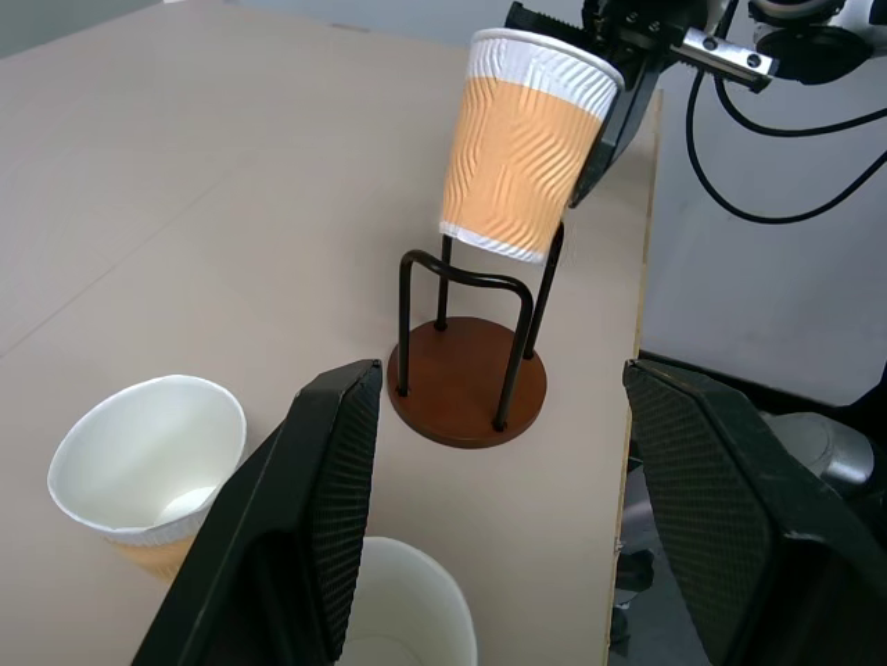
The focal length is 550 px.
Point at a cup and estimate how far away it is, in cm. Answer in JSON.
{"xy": [537, 96], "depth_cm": 22.9}
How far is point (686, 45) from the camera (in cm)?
26.1
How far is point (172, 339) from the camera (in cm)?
39.0
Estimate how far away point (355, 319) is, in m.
0.41
